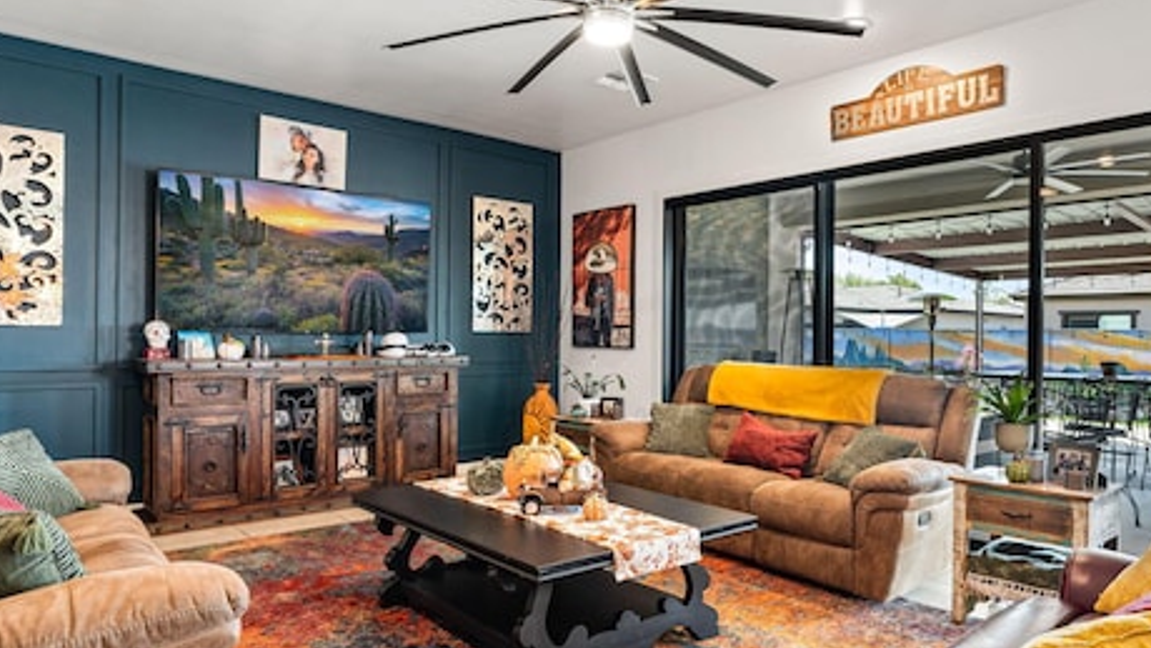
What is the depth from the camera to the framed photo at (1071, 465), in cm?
313.9
